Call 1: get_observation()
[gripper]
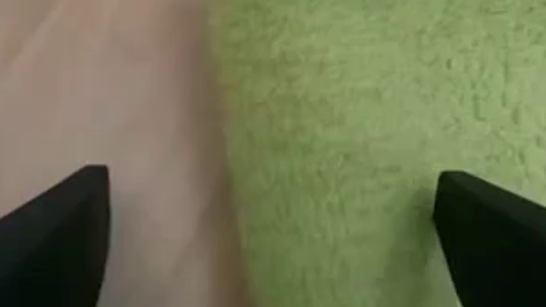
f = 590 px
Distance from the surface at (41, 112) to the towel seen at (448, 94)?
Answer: 8.7 cm
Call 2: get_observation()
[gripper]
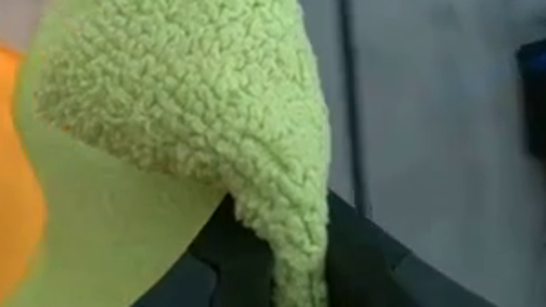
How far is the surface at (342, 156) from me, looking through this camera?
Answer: 175.8 cm
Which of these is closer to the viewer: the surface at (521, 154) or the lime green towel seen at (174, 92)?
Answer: the lime green towel seen at (174, 92)
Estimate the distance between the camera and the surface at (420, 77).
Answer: 207.8 cm
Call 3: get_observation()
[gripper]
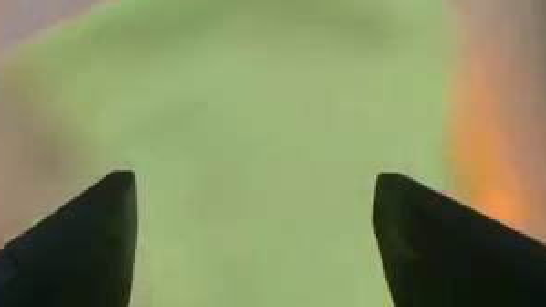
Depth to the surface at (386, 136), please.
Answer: 25.6 cm
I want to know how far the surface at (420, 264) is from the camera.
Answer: 9.3 cm
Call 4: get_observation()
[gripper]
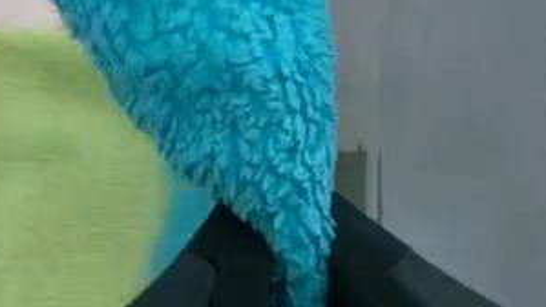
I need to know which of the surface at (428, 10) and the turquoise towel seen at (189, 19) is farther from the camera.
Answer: the surface at (428, 10)
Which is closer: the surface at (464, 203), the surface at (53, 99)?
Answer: the surface at (53, 99)
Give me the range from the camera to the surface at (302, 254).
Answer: 7.7 cm
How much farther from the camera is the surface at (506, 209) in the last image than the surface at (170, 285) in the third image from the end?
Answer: 146.8 cm
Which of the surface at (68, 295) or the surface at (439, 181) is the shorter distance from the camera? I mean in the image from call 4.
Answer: the surface at (68, 295)
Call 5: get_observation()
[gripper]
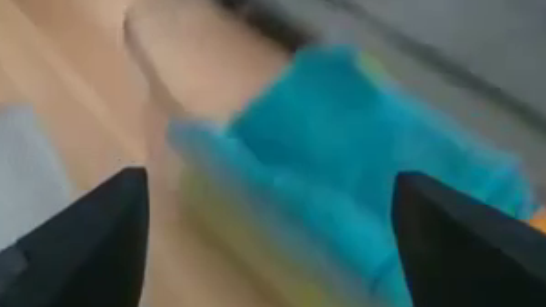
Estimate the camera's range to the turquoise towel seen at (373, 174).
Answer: 31.5 cm
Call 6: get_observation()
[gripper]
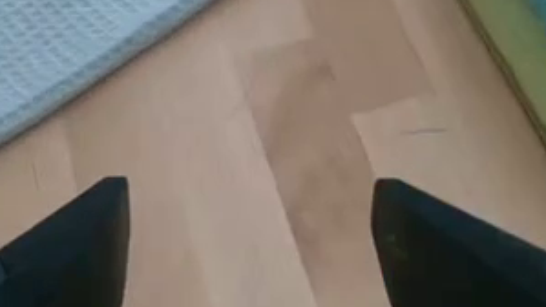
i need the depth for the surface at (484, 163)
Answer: 30.3 cm
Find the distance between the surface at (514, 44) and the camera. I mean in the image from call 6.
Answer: 30.6 cm
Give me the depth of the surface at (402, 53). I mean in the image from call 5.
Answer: 198.6 cm
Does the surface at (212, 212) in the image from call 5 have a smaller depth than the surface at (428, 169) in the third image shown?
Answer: no
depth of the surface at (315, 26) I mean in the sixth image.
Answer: 32.3 cm
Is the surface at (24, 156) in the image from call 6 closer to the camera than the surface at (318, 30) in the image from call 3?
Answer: no
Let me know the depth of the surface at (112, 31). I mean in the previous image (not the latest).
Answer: 45.8 cm
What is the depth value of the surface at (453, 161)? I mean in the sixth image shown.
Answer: 30.2 cm
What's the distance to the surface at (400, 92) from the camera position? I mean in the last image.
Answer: 31.3 cm
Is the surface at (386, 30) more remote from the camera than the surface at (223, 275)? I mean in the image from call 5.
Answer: yes
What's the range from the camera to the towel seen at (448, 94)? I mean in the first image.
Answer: 13.5 cm
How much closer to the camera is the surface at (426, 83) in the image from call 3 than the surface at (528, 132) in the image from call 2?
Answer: 229.9 cm
